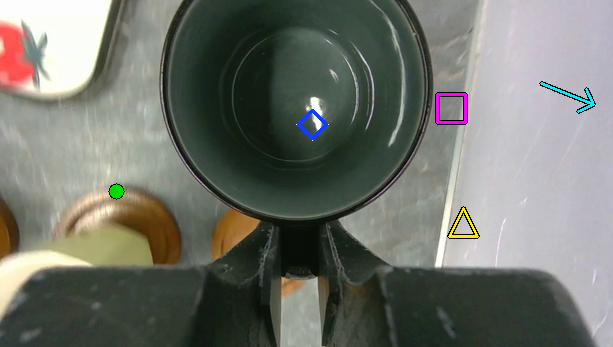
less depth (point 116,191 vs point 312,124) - point 312,124
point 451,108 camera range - 35.2 cm
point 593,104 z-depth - 24.6 cm
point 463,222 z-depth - 36.9 cm
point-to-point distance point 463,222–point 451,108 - 13.5 cm
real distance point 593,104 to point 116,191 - 41.1 cm
